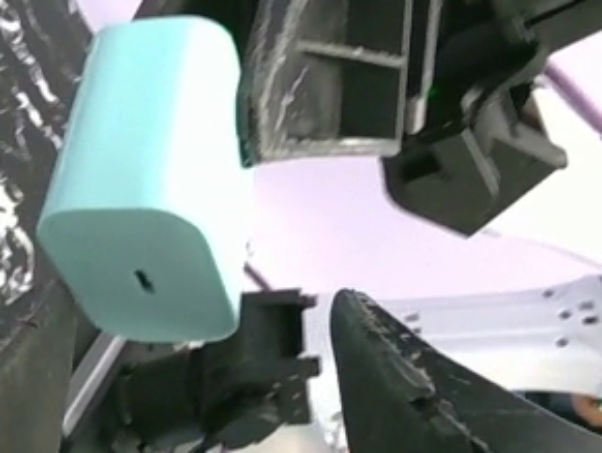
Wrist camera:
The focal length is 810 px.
If I'm looking through this camera, how far away is the spot at (553, 429)?
=> 8.9cm
What's the range from the camera to the plug near (149, 203)?
=> 11.6cm
Determine whether the spot at (350, 263) is located at a distance greater than 40cm from the camera. Reply YES or NO.
=> YES
Which is closer to the camera if you compare the spot at (193, 27) and the spot at (315, 83)?
=> the spot at (193, 27)
Checking: how far is the plug near (149, 203) from the spot at (551, 234)?
=> 31.1cm
Is the spot at (574, 340) more in the foreground than the spot at (414, 232)? Reply YES or NO.
=> YES
